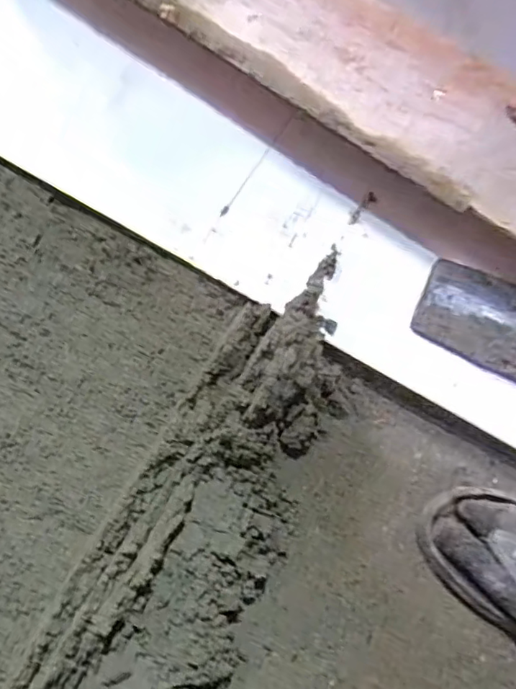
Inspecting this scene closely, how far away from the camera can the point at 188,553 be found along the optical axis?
0.506 meters

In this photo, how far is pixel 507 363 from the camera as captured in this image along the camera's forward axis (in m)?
0.597

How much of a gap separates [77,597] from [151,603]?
0.218ft

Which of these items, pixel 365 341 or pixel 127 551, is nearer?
pixel 127 551

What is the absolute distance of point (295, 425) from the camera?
574 mm

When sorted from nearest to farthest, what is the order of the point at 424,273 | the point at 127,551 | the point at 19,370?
the point at 127,551 < the point at 19,370 < the point at 424,273

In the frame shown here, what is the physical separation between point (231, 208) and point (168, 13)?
0.243 m

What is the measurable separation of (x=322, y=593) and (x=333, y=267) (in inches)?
13.18

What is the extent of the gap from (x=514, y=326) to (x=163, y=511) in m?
0.405

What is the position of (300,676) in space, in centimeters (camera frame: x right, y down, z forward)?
(3.5, 30.6, 49.8)

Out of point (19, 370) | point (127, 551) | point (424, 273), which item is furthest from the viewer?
point (424, 273)

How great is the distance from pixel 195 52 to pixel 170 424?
42.8 cm

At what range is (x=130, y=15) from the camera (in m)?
0.667

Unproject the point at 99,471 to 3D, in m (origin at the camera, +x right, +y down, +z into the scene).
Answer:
(-0.161, 0.129, 0.525)

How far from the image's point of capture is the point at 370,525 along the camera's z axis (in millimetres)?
565

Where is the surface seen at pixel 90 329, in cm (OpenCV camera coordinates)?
(-18.6, -1.4, 58.0)

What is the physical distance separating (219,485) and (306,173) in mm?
369

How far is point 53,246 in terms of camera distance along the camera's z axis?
0.616 meters

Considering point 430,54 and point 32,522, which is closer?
point 32,522

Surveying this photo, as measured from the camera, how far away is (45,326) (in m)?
0.577

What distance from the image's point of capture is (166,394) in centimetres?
56.3

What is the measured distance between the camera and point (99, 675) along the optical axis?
17.66 inches

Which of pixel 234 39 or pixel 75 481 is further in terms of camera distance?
pixel 234 39
